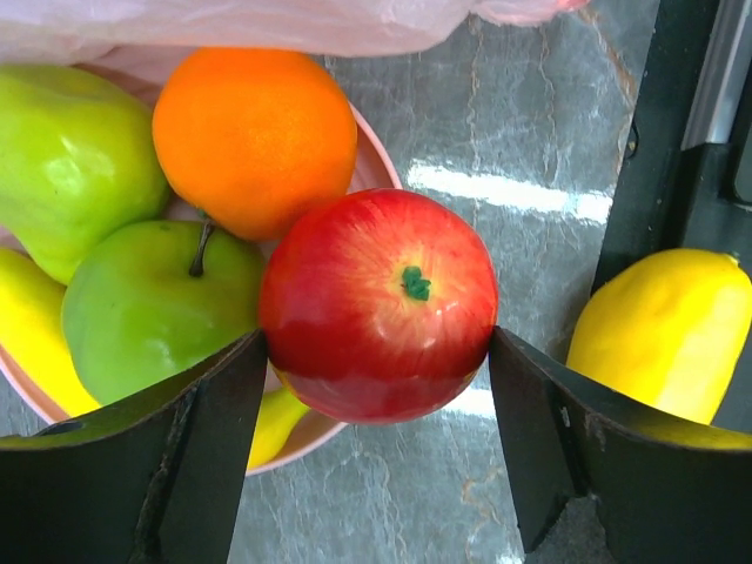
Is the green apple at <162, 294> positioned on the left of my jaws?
yes

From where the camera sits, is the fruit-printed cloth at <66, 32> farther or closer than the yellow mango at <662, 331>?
closer

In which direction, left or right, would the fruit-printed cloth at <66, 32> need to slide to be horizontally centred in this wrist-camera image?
right

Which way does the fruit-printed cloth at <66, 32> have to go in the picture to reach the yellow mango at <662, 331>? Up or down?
down

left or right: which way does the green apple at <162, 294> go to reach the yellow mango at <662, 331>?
right

